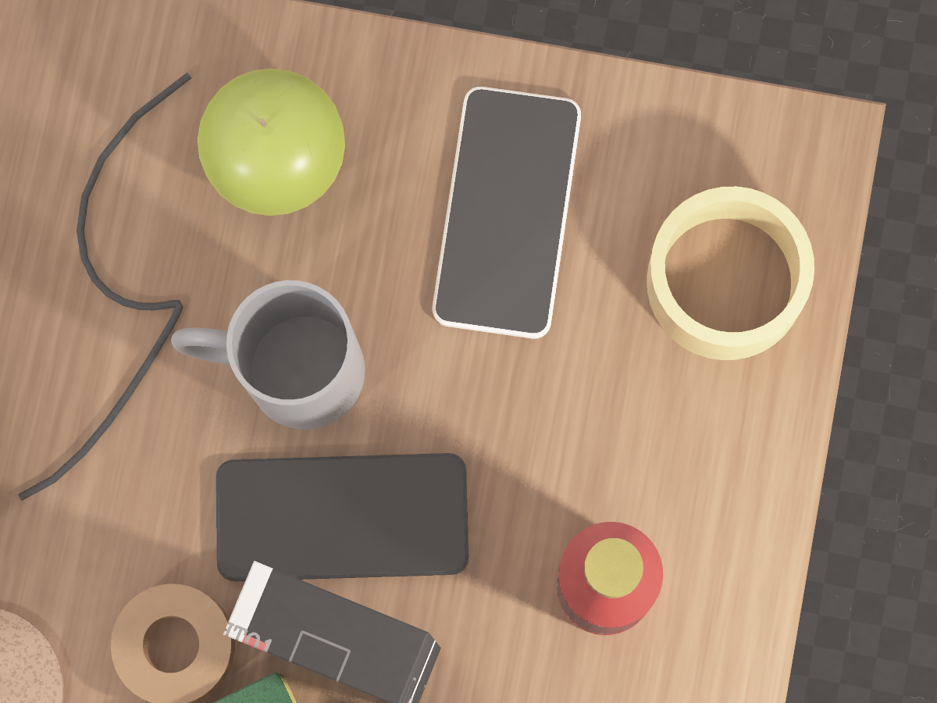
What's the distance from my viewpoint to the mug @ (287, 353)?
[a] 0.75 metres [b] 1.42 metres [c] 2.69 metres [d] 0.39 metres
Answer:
b
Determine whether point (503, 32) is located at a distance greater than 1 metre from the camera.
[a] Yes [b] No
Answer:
a
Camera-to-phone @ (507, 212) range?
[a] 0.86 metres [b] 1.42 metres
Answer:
b
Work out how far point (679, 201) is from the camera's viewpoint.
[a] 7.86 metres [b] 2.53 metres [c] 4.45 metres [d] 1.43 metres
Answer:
d
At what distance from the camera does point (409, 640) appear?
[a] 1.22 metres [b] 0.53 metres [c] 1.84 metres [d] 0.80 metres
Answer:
a
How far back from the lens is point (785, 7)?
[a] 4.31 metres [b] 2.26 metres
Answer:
b
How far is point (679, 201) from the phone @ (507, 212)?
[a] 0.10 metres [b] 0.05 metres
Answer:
a
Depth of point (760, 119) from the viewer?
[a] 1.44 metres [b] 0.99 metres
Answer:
a
